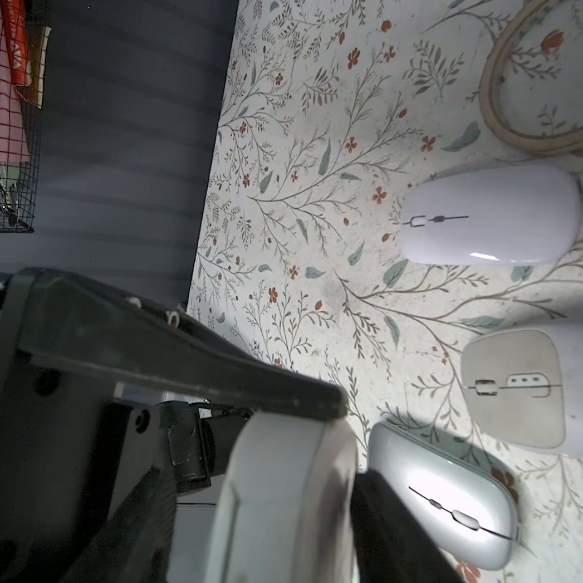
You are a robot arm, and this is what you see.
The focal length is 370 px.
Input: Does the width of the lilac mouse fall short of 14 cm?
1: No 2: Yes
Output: 2
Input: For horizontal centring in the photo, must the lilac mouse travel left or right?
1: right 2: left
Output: 2
